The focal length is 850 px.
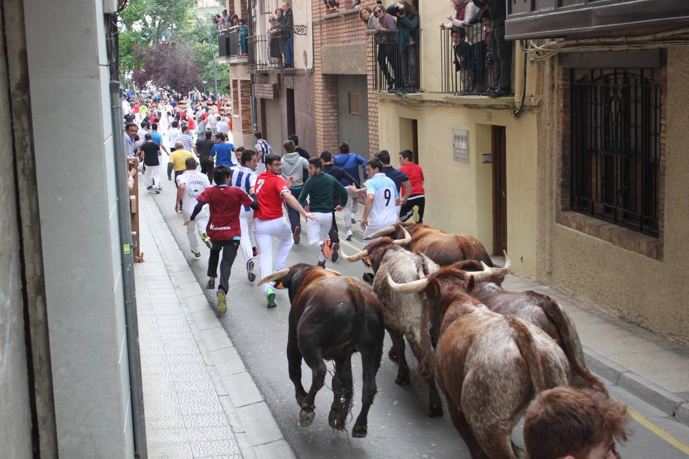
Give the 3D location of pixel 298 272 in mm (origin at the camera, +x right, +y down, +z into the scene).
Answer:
(-435, 411, 8078)

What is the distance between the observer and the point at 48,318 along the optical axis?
488 centimetres

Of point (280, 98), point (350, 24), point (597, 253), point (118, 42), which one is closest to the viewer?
point (118, 42)

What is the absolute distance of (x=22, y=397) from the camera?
15.2ft

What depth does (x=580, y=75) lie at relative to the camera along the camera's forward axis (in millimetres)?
11711

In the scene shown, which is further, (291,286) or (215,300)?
(215,300)

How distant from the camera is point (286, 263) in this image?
14.6 m

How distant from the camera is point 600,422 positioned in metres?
3.03

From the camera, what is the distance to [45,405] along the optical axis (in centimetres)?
498

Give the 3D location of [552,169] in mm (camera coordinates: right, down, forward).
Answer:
(3066, -889, 12461)

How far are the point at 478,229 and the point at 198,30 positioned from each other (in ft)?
214

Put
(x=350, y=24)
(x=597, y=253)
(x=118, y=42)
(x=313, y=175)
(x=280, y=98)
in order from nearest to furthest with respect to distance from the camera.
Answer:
(x=118, y=42)
(x=597, y=253)
(x=313, y=175)
(x=350, y=24)
(x=280, y=98)

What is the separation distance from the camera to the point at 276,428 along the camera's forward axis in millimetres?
7582

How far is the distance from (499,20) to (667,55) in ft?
13.6

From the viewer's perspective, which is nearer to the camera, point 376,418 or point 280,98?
point 376,418

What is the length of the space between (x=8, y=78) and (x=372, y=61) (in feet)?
52.9

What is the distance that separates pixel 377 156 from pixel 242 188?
228cm

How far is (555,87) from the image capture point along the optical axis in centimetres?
1220

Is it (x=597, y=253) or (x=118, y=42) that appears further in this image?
(x=597, y=253)

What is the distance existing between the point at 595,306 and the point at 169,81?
57837mm

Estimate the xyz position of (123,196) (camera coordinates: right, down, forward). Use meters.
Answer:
(-1.56, -0.24, 5.97)

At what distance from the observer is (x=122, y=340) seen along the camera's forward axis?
5.55 m

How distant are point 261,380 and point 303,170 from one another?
888cm
